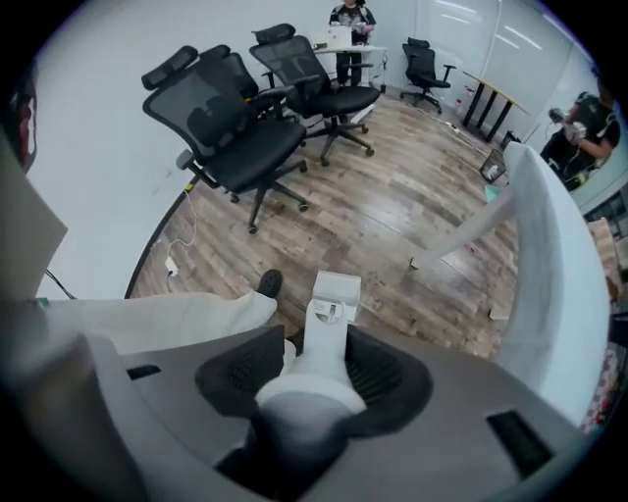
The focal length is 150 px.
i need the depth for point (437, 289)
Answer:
69.9 centimeters
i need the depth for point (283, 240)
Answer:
93.3 centimeters
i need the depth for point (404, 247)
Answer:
79.6 centimeters
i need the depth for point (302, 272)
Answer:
85.3 centimeters
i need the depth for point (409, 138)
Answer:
105.0 centimeters
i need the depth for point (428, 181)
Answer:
89.3 centimeters
